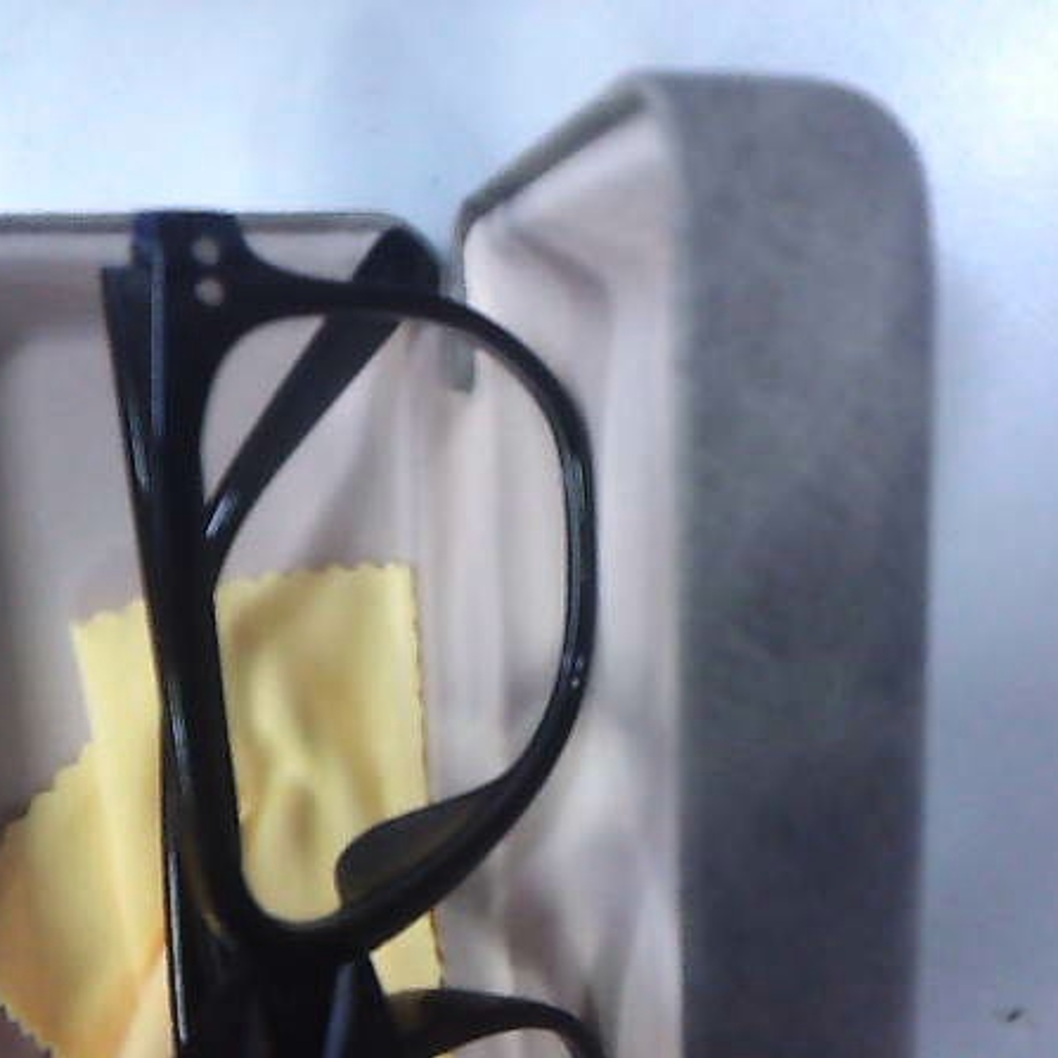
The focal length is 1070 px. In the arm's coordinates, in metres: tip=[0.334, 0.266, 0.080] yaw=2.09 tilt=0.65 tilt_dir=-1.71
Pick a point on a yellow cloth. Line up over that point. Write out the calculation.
Yellow cloth: at (62, 936)
Spot straight below the gripper: (487, 842)
Offset right in the picture ≈ -0.059 m
Offset up in the picture ≈ -0.024 m
Picture right, in the arm's axes = (cos(yaw), sin(yaw)) = (cos(2.09), sin(2.09)) = (-0.496, 0.868)
Picture up, in the arm's axes = (-sin(yaw), cos(yaw)) = (-0.868, -0.496)
Move = offset right × picture right + offset up × picture up = -0.059 × (-0.496, 0.868) + (-0.024) × (-0.868, -0.496) = (0.050, -0.039) m
New position = tip + move = (0.334, 0.266) + (0.050, -0.039) = (0.384, 0.227) m
Distance to move = √(0.050² + (-0.039)²) = 0.063 m
Lined up before moving (within 0.02 m)? 0.063 ≥ 0.02, so no
